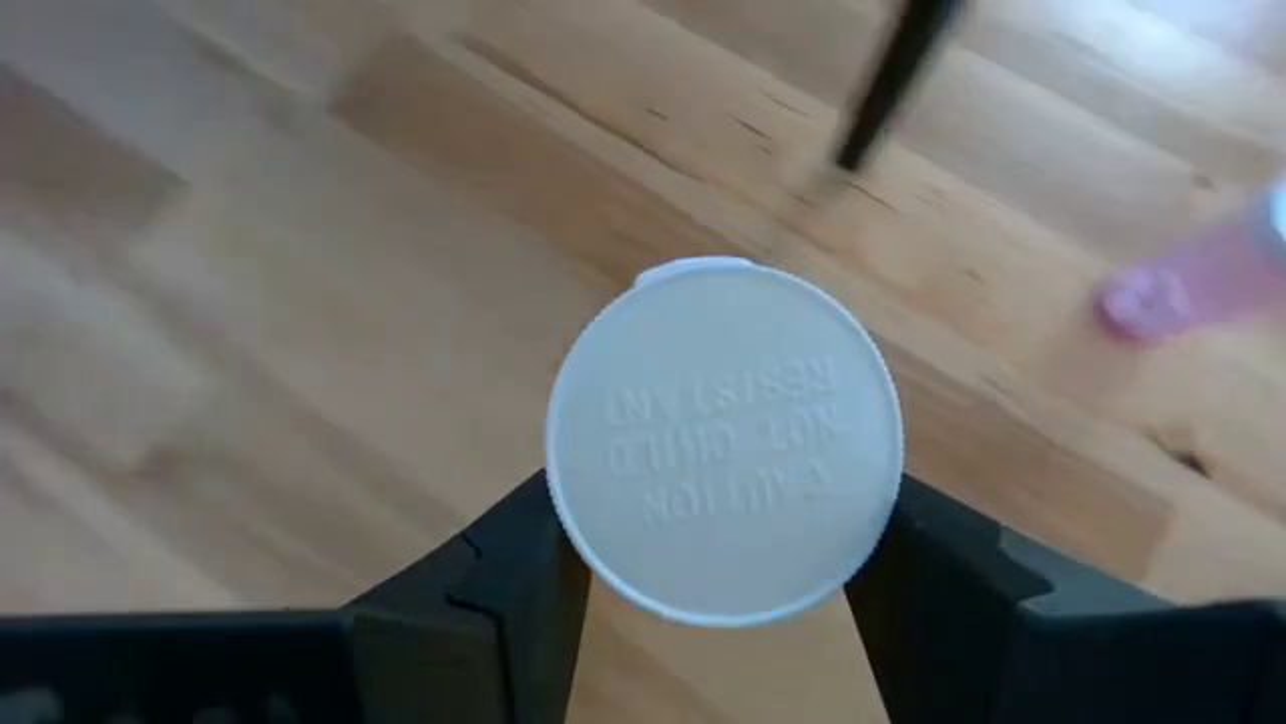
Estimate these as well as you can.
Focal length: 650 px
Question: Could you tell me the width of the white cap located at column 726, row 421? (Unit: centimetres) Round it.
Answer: 4 centimetres

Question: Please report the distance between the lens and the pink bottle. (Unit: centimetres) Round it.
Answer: 15 centimetres

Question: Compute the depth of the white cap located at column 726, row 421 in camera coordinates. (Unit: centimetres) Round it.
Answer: 8 centimetres

